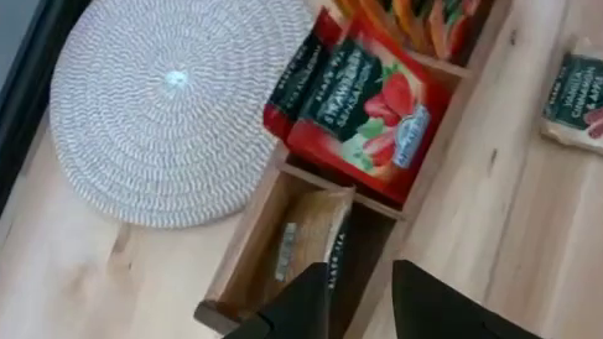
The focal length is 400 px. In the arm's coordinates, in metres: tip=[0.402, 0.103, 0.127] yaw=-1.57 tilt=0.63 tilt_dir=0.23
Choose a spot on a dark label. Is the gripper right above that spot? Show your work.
Dark label: at (580, 90)
Going straight down, the gripper lands at: (377, 296)
Offset right in the image: about 0.116 m
Offset up in the image: about 0.114 m
Image right, in the arm's axes = (cos(yaw), sin(yaw)) = (cos(-1.57), sin(-1.57)) = (0.001, -1.000)
Image up, in the arm's axes = (-sin(yaw), cos(yaw)) = (1.000, 0.001)
Move = offset right * image right + offset up * image up = 0.116 * (0.001, -1.000) + 0.114 * (1.000, 0.001) = (0.114, -0.116) m
Target = tip + move = (0.402, 0.103) + (0.114, -0.116) = (0.516, -0.013) m
Length of the move = sqrt(0.114^2 + (-0.116)^2) = 0.163 m
Lined up (within 0.02 m)? 0.163 >= 0.02, so no
